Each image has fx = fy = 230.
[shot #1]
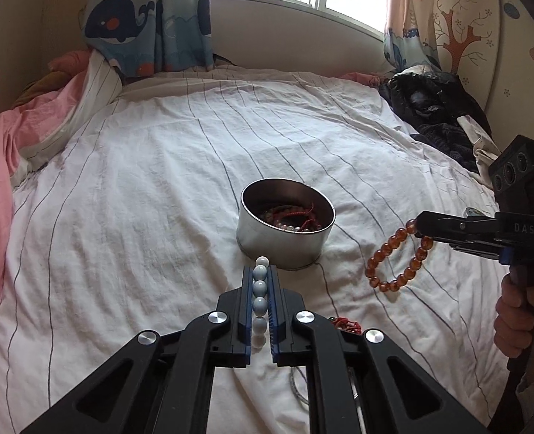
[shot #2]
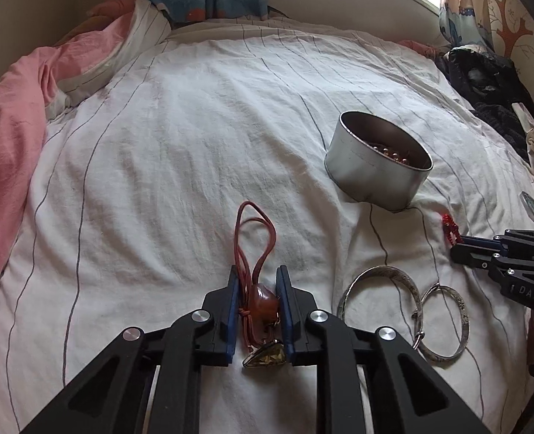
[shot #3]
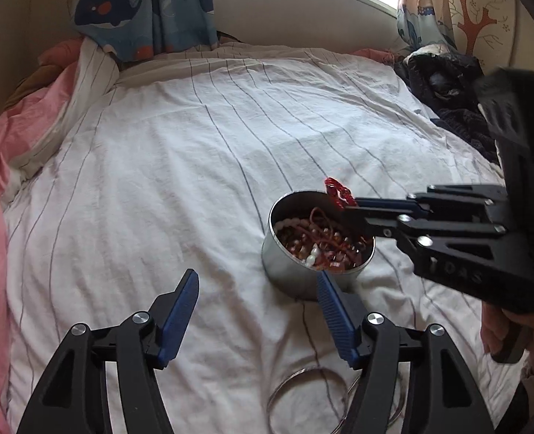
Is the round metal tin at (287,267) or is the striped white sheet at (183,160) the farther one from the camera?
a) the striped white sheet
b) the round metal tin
a
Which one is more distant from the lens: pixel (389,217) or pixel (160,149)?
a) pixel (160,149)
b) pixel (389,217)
a
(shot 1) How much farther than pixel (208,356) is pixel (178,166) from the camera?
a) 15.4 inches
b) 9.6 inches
b
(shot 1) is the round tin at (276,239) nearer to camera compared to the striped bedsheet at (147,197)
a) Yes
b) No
a
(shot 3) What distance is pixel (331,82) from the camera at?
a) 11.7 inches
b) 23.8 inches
b
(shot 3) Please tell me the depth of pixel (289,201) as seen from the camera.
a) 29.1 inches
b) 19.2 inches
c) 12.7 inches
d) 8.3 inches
d
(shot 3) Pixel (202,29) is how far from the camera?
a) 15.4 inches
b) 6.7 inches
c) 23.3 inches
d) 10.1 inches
c
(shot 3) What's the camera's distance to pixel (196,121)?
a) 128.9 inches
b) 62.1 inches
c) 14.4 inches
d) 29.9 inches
c
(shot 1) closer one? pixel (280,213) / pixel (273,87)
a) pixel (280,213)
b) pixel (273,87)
a
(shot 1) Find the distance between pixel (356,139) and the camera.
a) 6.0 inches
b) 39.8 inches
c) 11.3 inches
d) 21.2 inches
d
